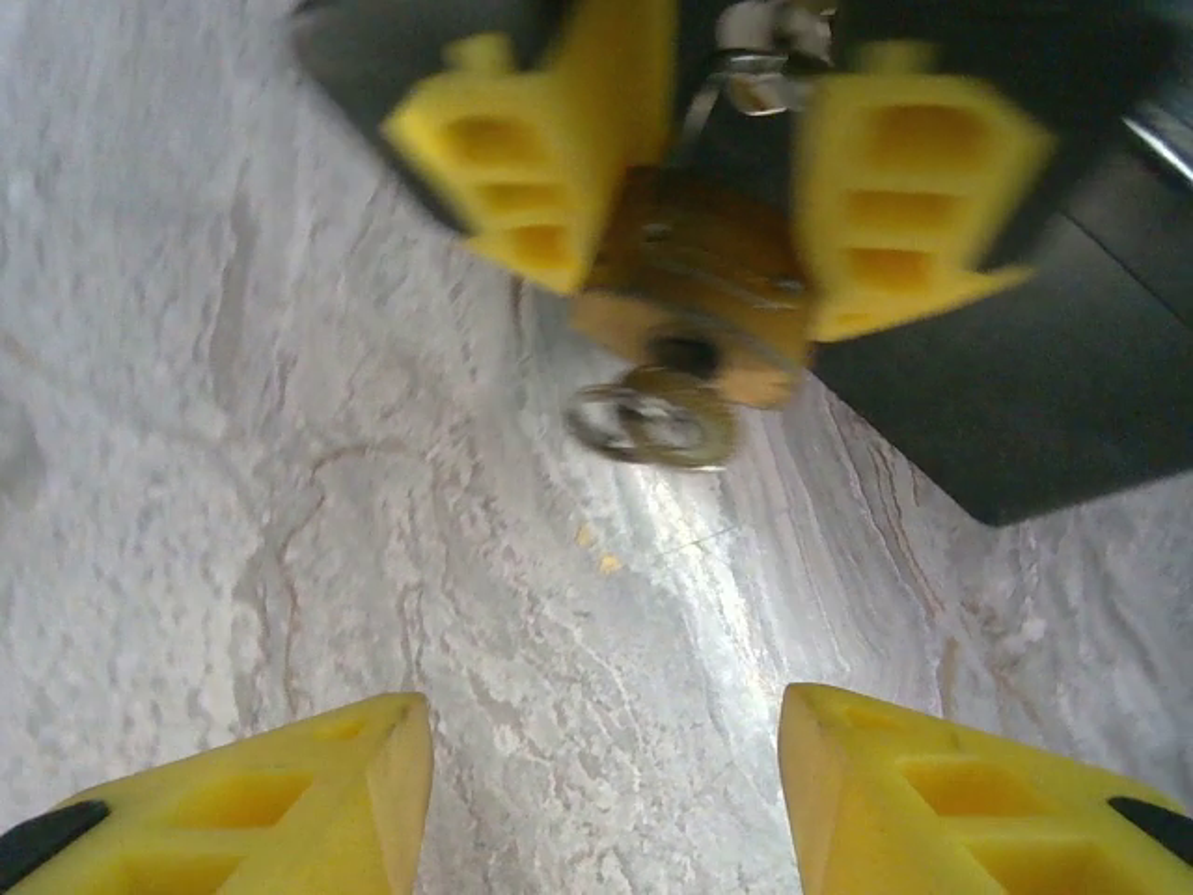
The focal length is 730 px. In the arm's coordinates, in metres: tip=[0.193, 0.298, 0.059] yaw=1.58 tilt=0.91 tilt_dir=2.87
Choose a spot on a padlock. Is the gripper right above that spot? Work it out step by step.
Padlock: at (694, 280)
Going straight down, the gripper lands at: (528, 739)
Offset right in the picture ≈ 0.001 m
Offset up in the picture ≈ 0.048 m
Picture right, in the arm's axes = (cos(yaw), sin(yaw)) = (cos(1.58), sin(1.58)) = (-0.009, 1.000)
Picture up, in the arm's axes = (-sin(yaw), cos(yaw)) = (-1.000, -0.009)
Move = offset right * picture right + offset up * picture up = 0.001 * (-0.009, 1.000) + 0.048 * (-1.000, -0.009) = (-0.048, 0.001) m
Target = tip + move = (0.193, 0.298) + (-0.048, 0.001) = (0.145, 0.299) m
Length of the move = sqrt((-0.048)^2 + 0.001^2) = 0.048 m
Lined up (within 0.02 m)? 0.048 >= 0.02, so no
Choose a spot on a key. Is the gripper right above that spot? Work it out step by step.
Key: at (653, 420)
Going straight down, the gripper lands at: (528, 739)
Offset right in the picture ≈ -0.003 m
Offset up in the picture ≈ 0.031 m
Picture right, in the arm's axes = (cos(yaw), sin(yaw)) = (cos(1.58), sin(1.58)) = (-0.009, 1.000)
Picture up, in the arm's axes = (-sin(yaw), cos(yaw)) = (-1.000, -0.009)
Move = offset right * picture right + offset up * picture up = -0.003 * (-0.009, 1.000) + 0.031 * (-1.000, -0.009) = (-0.031, -0.003) m
Target = tip + move = (0.193, 0.298) + (-0.031, -0.003) = (0.162, 0.295) m
Length of the move = sqrt((-0.031)^2 + (-0.003)^2) = 0.031 m
Lined up (within 0.02 m)? 0.031 >= 0.02, so no
